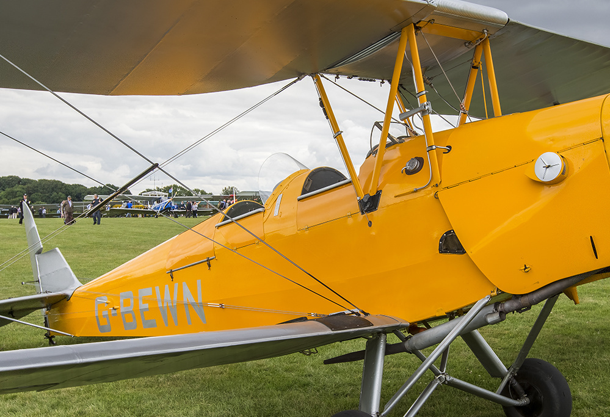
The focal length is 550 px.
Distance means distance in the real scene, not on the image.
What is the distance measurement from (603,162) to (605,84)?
3.11m

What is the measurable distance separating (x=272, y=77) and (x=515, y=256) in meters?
2.39

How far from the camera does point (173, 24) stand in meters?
3.61

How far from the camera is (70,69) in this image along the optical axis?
13.5ft

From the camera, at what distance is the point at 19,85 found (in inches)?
171

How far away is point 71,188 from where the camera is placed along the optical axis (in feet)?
79.0

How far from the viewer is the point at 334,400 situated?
4.70m

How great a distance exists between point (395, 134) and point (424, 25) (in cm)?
77

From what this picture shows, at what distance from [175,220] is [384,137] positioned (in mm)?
1481

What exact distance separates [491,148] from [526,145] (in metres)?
0.19

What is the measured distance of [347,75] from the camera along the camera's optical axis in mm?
4605

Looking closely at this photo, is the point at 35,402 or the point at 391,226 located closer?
the point at 391,226

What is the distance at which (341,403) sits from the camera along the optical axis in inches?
182

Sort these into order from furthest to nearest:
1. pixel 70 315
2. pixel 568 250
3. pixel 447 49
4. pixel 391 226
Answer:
1. pixel 70 315
2. pixel 447 49
3. pixel 391 226
4. pixel 568 250

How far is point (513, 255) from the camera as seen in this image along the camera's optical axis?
3.11 metres

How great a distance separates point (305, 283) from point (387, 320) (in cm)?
75

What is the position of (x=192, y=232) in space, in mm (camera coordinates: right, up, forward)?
(-997, -216, 4866)

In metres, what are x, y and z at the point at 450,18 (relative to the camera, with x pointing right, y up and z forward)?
(0.96, 1.24, 3.74)

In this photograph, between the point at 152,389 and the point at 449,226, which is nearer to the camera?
the point at 449,226

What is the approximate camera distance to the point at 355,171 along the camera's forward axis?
150 inches

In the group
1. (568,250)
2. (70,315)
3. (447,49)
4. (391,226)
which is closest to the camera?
(568,250)

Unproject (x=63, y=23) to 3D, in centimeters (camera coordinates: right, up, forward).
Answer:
(-151, 115, 352)

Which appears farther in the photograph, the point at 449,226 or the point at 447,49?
the point at 447,49
